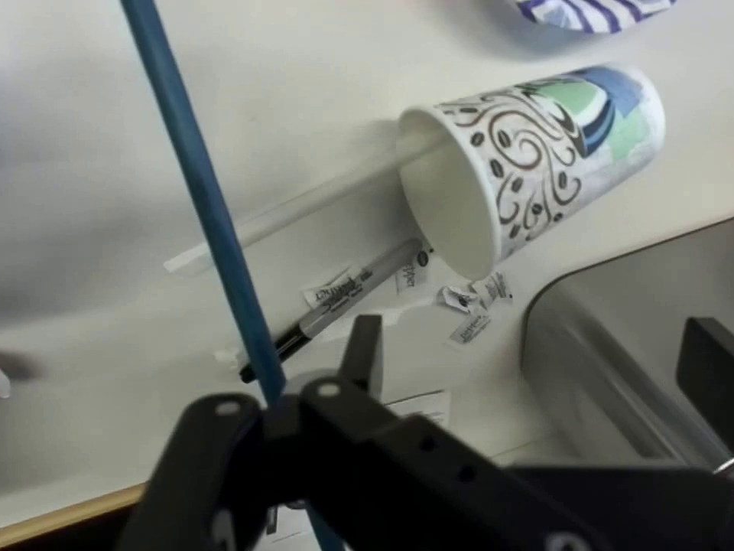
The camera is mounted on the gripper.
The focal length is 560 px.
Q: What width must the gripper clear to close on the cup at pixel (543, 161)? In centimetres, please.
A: That'd be about 6.5 cm.
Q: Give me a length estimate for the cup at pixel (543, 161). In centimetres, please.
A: It comes to about 13.0 cm.
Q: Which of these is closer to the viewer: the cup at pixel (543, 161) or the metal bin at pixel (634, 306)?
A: The cup, I think.
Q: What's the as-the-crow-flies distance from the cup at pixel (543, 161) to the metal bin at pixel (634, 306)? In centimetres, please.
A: Approximately 18.5 cm.
